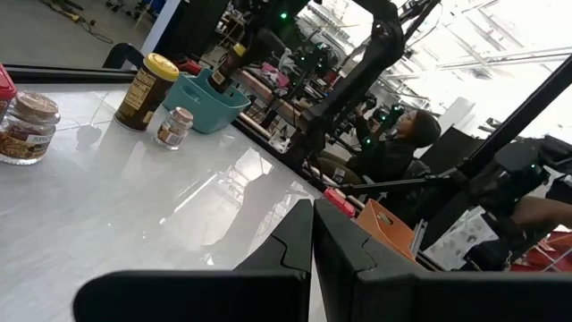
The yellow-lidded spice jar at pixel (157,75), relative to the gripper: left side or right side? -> left
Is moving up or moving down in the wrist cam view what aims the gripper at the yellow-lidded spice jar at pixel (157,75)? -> up
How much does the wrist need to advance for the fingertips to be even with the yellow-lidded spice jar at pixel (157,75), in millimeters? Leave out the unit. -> 326
